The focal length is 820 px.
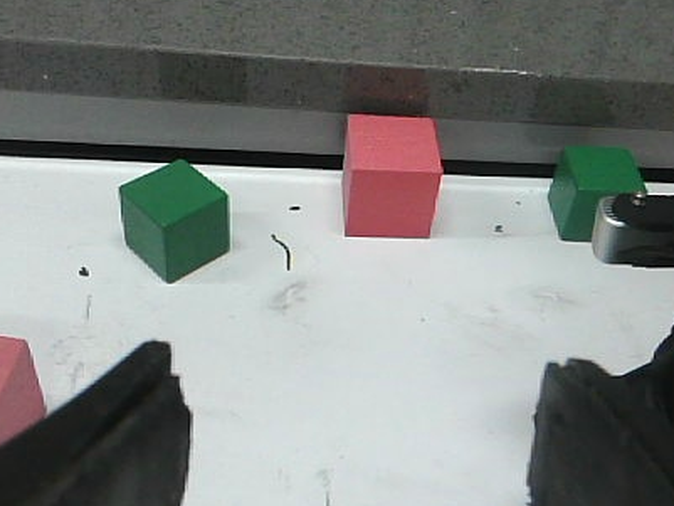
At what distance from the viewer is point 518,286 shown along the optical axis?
54.2cm

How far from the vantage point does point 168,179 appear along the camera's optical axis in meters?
0.517

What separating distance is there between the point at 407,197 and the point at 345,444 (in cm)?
17.2

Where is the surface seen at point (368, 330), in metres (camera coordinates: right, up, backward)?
(0.020, -0.047, -0.507)

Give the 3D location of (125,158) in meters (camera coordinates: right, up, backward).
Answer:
(-0.154, 0.069, -0.608)

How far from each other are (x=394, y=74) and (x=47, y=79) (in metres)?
0.231

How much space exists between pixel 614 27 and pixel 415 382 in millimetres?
322

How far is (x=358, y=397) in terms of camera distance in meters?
0.470

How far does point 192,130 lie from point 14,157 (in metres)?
0.126

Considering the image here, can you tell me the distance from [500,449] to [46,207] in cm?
33.4

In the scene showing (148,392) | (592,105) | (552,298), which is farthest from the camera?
(592,105)

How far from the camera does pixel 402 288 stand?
1.752 feet

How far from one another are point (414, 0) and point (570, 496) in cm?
55.6

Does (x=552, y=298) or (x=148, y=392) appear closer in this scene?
(x=148, y=392)

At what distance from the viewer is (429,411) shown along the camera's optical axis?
466 millimetres

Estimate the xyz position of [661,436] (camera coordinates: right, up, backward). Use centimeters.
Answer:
(3.6, -2.0, -9.1)

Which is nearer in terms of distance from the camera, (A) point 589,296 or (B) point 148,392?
(B) point 148,392

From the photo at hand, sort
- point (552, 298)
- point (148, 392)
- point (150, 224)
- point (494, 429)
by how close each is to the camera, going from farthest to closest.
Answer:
point (552, 298)
point (150, 224)
point (494, 429)
point (148, 392)

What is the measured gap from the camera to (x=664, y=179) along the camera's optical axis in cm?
63.1

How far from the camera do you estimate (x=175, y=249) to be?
0.508 metres

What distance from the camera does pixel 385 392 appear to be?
18.65 inches

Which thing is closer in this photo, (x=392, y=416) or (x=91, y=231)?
(x=392, y=416)

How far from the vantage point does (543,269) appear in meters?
0.554
